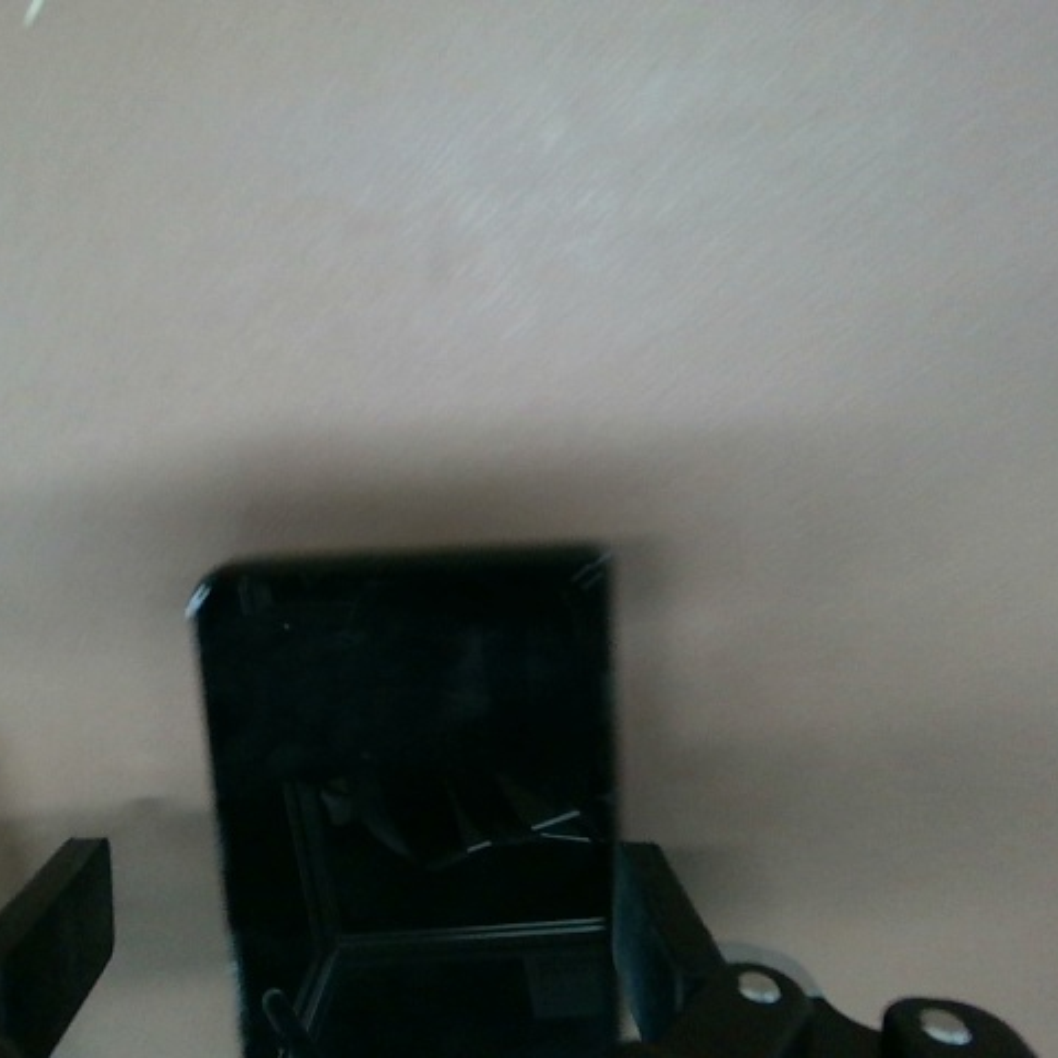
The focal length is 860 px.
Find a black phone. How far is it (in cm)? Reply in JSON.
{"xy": [413, 750], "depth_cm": 14.4}
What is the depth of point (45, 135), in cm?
14.1
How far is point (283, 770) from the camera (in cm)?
14.6
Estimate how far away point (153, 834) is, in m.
0.165
